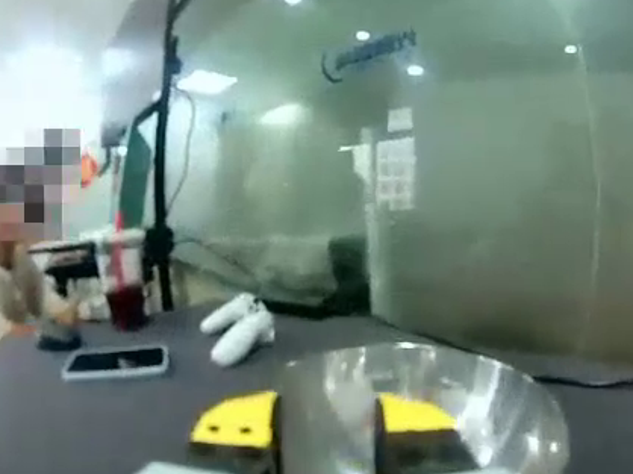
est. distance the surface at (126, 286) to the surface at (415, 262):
53 cm
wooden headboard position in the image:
not in the image
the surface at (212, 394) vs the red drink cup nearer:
the surface at (212, 394)
